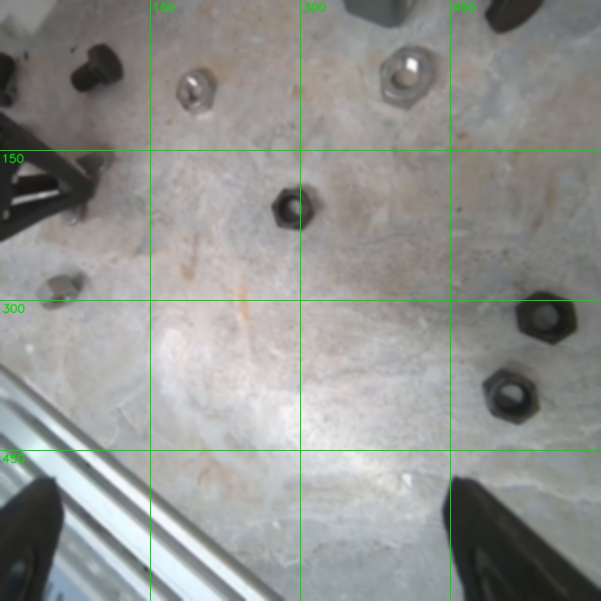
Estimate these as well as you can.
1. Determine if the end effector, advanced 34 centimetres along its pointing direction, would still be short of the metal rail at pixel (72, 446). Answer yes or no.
no
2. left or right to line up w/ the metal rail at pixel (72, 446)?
left
